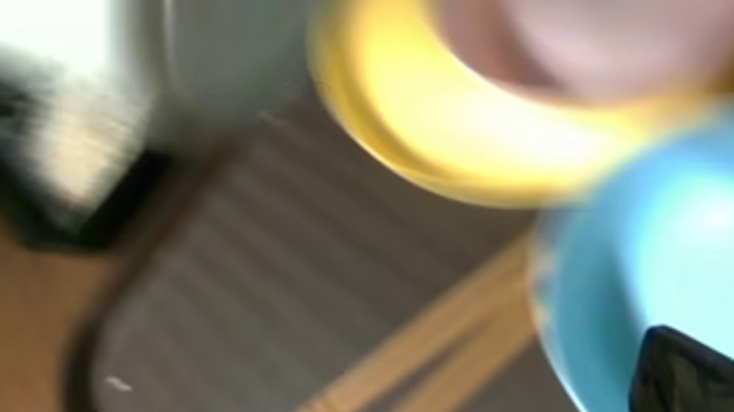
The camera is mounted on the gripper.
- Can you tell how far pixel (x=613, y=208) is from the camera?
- It's roughly 0.253 m from the lens.
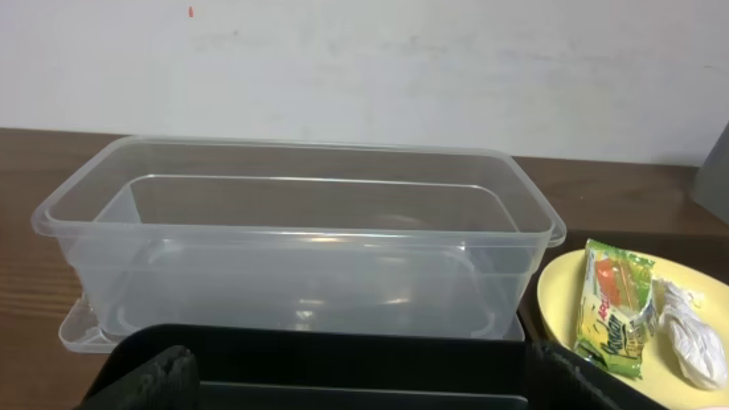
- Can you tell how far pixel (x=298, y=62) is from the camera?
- It's roughly 0.559 m from the lens.
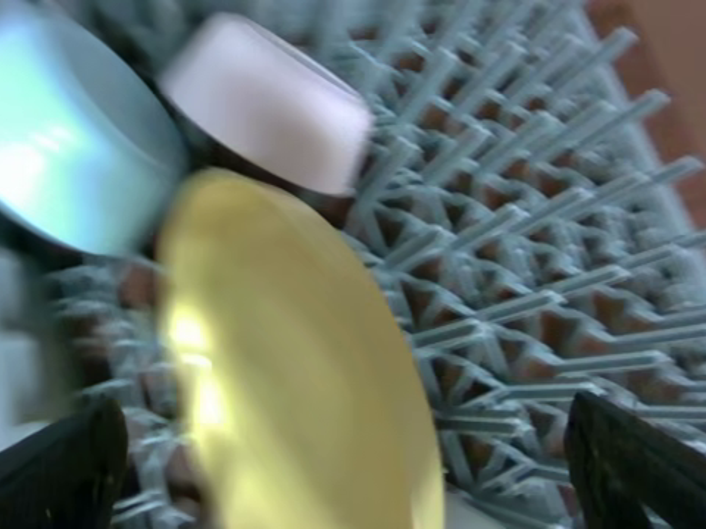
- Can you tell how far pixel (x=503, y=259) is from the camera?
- It's roughly 0.360 m from the lens.
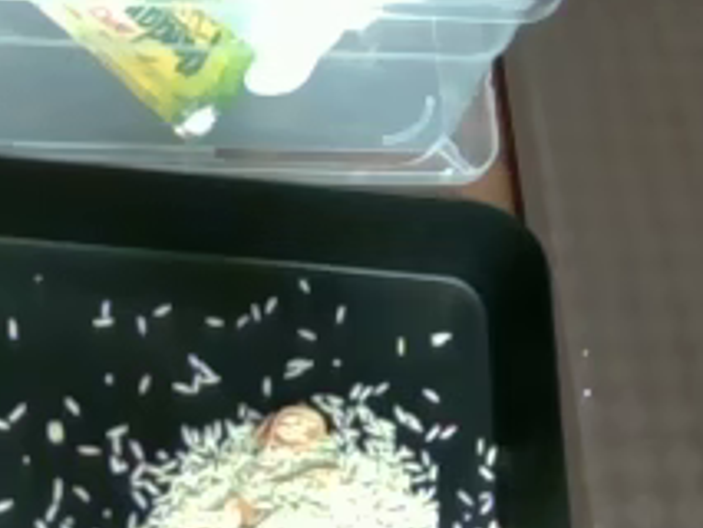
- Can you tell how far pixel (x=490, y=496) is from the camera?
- It's roughly 0.364 m from the lens.
